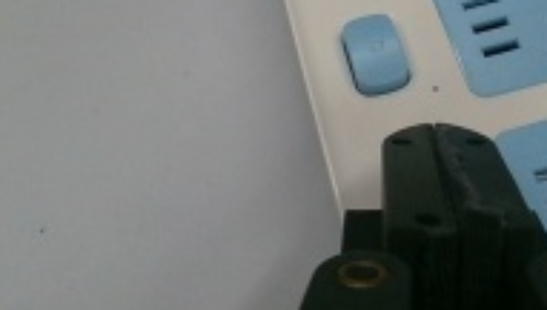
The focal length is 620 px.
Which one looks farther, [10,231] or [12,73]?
[12,73]

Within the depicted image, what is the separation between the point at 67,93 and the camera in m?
0.18

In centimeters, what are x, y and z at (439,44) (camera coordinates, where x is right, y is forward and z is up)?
(3.5, 12.7, 2.3)

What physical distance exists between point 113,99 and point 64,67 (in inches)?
0.76

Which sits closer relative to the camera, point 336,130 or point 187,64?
point 336,130

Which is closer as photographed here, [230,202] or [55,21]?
[230,202]

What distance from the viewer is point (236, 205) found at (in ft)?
0.50

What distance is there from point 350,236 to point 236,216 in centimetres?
6.8

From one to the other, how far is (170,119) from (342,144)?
2.44 inches

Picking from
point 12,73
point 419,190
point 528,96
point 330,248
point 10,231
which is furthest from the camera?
point 12,73

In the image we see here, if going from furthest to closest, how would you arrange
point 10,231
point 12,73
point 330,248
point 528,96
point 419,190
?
point 12,73 > point 10,231 > point 330,248 > point 528,96 > point 419,190

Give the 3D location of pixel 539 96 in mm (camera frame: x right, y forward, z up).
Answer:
(52, 116, 12)

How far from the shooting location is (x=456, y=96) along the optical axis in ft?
0.39

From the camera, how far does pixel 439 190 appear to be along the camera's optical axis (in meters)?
0.09

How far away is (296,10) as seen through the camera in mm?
140

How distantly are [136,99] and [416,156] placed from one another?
0.10 m

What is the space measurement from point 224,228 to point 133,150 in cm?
3.4

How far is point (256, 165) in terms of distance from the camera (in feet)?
0.51

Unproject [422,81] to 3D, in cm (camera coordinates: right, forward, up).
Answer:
(3.0, 12.3, 1.5)

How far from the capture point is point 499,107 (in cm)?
11.7

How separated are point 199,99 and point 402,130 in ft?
0.24

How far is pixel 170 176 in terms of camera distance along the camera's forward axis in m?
0.16

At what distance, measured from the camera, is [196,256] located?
149 mm
